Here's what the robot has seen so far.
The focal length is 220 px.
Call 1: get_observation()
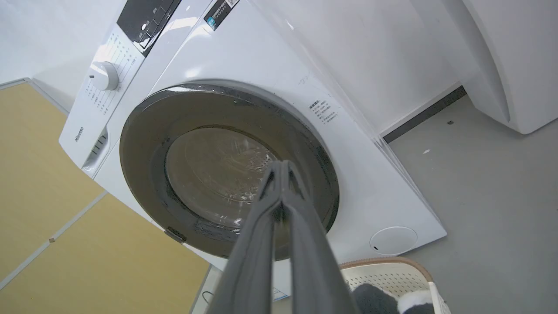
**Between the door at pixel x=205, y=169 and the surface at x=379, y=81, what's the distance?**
About 0.716 metres.

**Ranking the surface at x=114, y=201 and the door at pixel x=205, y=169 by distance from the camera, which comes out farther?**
The surface at x=114, y=201.

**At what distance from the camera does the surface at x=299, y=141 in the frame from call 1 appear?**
About 0.374 metres.

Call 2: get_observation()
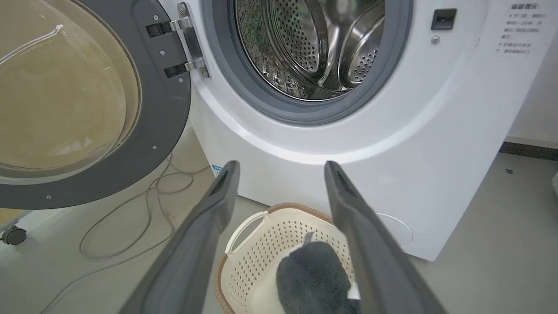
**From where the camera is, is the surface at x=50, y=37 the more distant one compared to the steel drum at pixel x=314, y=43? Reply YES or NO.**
NO.

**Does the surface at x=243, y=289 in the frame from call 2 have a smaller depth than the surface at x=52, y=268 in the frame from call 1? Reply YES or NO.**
YES.

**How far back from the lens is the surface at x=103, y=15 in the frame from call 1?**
About 0.836 metres.

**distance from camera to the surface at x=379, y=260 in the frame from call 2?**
About 0.064 metres.

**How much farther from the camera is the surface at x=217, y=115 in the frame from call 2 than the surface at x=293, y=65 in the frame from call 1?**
0.146 metres.

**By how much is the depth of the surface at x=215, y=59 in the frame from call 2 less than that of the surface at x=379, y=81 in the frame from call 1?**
0.393 metres.

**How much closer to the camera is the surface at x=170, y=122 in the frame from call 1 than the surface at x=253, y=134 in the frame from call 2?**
0.088 metres.

